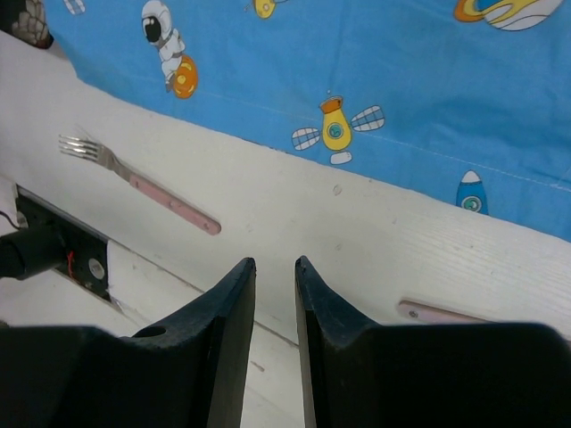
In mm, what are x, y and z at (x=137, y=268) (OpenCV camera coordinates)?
(-180, 63, 424)

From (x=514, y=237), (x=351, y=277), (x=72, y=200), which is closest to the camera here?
(x=514, y=237)

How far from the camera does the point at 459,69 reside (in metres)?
0.195

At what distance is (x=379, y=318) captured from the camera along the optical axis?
0.919ft

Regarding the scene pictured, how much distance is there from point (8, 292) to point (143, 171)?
0.527 meters

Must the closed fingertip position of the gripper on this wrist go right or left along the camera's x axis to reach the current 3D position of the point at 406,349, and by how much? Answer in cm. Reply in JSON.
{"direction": "right", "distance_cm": 1.6}

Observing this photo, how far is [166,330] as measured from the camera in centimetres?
7.2

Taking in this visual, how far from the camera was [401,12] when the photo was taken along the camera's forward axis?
201 millimetres

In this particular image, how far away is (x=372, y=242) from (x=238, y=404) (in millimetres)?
185

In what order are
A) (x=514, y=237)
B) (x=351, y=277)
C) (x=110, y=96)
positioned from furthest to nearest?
(x=110, y=96)
(x=351, y=277)
(x=514, y=237)

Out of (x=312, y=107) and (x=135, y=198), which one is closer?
(x=312, y=107)

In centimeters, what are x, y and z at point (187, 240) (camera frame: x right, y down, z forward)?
(-10.3, 2.4, 36.4)

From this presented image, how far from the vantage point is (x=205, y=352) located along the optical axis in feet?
0.203

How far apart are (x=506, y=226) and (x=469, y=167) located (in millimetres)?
43

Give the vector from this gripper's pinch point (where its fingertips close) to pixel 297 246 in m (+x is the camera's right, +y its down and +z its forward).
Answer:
(0.014, 0.006, 0.149)

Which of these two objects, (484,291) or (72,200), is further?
(72,200)

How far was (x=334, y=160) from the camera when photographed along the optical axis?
25.6 centimetres

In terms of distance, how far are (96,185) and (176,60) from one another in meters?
0.198

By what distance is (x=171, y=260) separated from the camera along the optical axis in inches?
15.30

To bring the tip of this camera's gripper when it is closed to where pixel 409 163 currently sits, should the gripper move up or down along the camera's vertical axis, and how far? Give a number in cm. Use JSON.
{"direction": "up", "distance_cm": 5.4}

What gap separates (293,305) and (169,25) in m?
0.263

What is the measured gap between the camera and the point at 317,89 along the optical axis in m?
0.246

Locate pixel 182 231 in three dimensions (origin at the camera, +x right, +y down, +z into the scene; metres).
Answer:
(-0.108, 0.015, 0.365)

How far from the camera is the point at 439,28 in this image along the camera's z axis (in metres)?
0.193

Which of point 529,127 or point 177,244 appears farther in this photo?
point 177,244

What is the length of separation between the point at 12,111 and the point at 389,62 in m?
0.485

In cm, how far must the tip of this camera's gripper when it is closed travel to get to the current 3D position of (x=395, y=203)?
12.8
